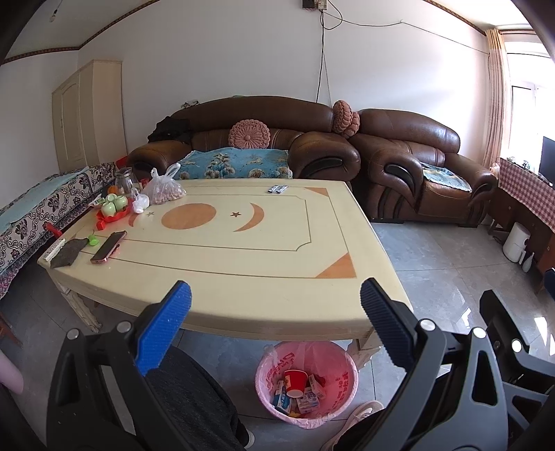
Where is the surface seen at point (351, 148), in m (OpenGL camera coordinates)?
(0.503, 0.506, -1.330)

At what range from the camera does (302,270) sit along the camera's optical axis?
1.631 ft

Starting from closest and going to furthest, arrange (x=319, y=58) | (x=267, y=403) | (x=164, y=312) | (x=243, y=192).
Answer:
1. (x=164, y=312)
2. (x=267, y=403)
3. (x=243, y=192)
4. (x=319, y=58)

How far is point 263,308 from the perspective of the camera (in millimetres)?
400

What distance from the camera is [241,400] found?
552 millimetres

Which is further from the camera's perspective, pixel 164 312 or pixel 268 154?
pixel 268 154

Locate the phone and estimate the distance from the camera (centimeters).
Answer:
[108, 247], 52.1 centimeters

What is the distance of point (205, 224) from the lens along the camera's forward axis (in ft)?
2.224

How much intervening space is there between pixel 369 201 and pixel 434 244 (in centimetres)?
64.1

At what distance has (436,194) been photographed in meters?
1.313

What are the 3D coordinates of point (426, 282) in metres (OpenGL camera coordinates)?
(0.878, -0.353, -1.002)

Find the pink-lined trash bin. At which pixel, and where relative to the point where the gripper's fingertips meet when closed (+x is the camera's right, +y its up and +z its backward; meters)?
[306, 381], offset (0.097, -0.493, -0.432)

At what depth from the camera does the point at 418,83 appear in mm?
1617

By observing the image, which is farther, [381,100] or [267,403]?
[381,100]

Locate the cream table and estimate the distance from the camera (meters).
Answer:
(242, 257), 0.538 meters

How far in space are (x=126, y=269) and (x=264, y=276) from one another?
387 mm

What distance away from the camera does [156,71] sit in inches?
69.65

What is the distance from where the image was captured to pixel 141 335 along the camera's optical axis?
66 mm

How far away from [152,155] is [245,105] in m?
0.954

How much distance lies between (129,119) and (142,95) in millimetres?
384
